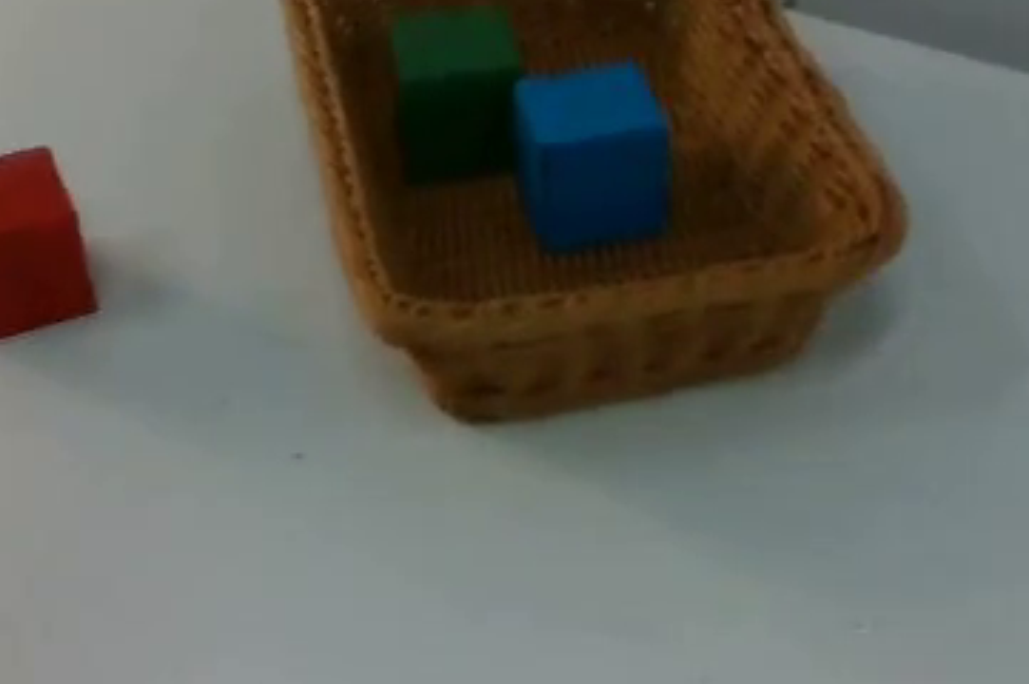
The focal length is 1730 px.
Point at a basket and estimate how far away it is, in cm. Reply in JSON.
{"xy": [634, 340], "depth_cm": 59.6}
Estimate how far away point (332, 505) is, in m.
0.597
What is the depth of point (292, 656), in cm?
54.9
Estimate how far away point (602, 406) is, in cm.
63.0
